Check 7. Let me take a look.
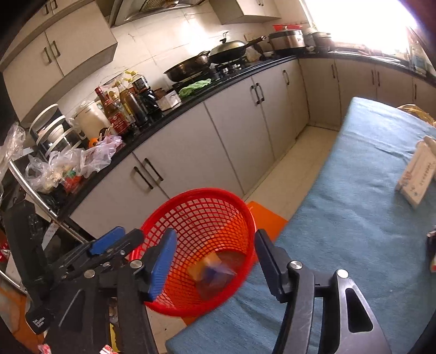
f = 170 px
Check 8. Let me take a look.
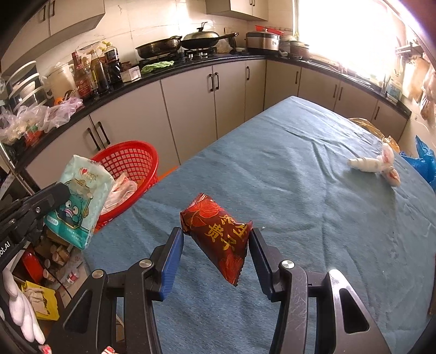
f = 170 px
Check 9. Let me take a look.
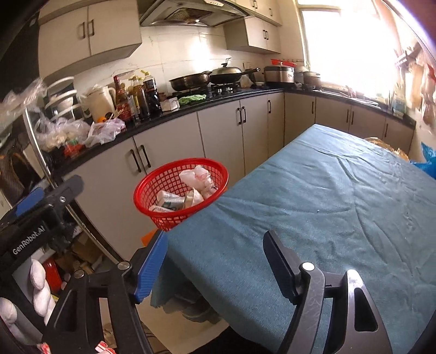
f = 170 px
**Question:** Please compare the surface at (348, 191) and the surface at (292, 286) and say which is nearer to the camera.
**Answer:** surface at (292, 286)

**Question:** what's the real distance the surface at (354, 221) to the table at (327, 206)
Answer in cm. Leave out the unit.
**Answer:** 5.8

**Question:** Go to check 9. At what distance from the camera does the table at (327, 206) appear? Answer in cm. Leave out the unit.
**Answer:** 23.4

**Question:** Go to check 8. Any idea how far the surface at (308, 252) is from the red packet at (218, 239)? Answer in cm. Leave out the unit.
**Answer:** 12.8

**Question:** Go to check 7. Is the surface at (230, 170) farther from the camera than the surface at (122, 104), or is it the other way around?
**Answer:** surface at (230, 170)

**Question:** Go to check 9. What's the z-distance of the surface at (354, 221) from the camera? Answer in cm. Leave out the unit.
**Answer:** 19.7

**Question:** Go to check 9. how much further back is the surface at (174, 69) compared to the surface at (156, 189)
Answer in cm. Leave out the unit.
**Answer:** 72.3

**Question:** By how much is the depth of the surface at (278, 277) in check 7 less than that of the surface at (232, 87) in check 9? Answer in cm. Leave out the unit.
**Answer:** 117.6

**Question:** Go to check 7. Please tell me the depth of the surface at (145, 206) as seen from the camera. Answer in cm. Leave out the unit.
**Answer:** 69.9

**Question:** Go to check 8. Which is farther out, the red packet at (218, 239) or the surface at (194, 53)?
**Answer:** surface at (194, 53)

